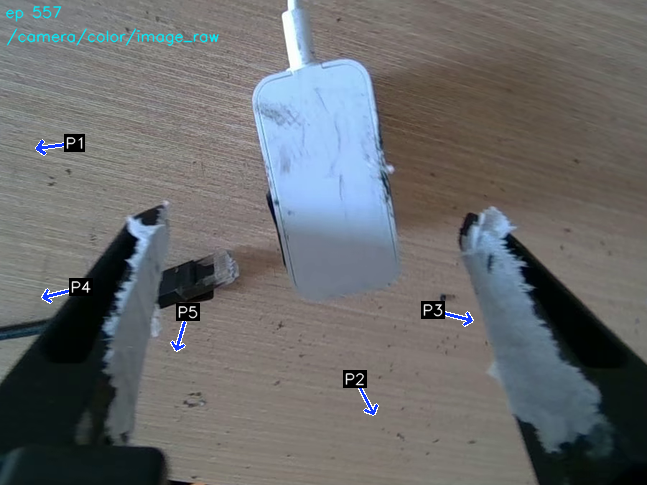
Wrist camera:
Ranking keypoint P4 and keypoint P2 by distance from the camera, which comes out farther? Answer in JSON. {"answer": "keypoint P2"}
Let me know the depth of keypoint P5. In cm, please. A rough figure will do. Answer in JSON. {"answer_cm": 21}
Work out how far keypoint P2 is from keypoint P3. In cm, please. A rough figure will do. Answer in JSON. {"answer_cm": 7}
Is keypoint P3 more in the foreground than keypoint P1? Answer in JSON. {"answer": false}
